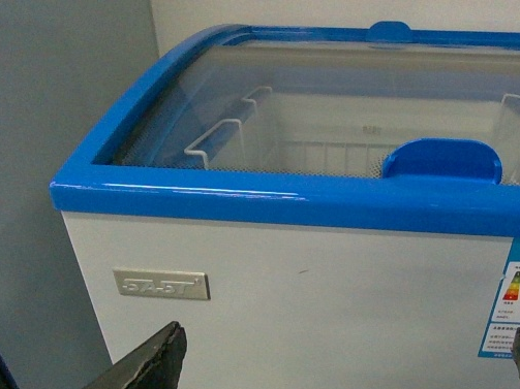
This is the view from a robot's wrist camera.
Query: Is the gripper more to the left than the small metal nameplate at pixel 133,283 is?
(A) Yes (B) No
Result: (B) No
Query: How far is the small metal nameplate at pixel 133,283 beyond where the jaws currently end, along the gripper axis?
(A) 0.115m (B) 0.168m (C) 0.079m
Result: (B) 0.168m
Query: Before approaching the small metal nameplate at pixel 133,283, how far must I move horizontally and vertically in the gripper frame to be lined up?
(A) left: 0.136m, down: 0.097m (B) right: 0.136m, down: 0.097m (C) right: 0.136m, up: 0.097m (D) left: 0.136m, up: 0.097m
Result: (A) left: 0.136m, down: 0.097m
